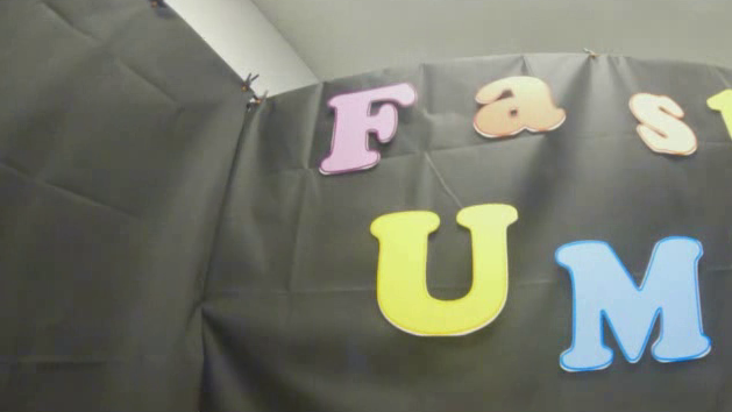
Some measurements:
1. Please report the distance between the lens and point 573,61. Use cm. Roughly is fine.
Looks like 104 centimetres.
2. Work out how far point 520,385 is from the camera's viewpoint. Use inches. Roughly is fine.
It's 26 inches away.
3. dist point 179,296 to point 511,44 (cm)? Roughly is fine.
About 251 centimetres.
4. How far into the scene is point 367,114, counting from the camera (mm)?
It's roughly 1191 millimetres from the lens.
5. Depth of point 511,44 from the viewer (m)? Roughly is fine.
2.22 metres from the camera.
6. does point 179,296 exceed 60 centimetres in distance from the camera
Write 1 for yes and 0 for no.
1
